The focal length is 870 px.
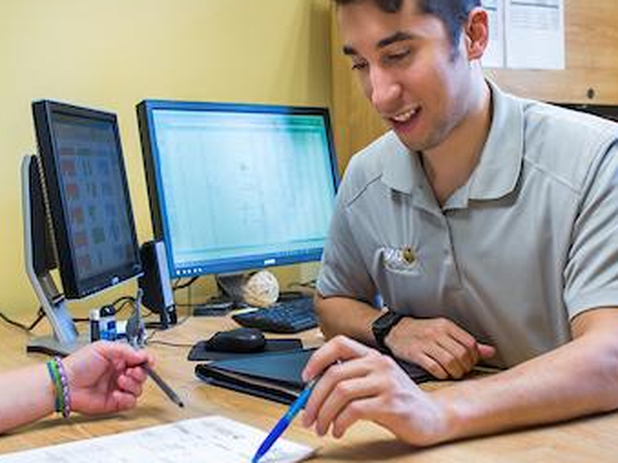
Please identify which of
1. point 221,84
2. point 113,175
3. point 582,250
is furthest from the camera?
point 221,84

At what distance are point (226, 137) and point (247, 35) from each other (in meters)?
0.45

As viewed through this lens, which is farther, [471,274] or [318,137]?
[318,137]

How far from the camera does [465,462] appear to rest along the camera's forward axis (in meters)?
0.91

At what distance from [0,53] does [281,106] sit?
69 centimetres

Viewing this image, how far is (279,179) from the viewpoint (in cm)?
216

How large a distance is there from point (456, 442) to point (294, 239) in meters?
1.25

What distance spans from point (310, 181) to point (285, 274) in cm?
34

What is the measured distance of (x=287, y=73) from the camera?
2.45 meters

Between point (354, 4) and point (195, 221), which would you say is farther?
point (195, 221)

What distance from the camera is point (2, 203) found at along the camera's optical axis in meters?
2.00

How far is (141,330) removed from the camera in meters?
1.59

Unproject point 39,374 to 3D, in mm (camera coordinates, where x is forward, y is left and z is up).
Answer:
(1060, 337, -179)

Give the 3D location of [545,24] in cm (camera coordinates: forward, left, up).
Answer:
(262, -69, 61)

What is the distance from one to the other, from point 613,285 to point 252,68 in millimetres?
1396

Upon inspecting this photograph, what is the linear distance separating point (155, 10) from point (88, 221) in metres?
0.92

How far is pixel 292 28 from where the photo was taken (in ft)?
8.03

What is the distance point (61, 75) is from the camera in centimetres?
205

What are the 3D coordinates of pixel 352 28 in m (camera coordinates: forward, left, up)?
(1.44, -0.07, 0.33)

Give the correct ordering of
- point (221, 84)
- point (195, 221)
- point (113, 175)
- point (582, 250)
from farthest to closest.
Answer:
point (221, 84), point (195, 221), point (113, 175), point (582, 250)

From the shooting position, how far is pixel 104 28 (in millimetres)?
2119

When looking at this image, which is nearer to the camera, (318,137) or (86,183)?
(86,183)

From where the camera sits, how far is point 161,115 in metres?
1.91
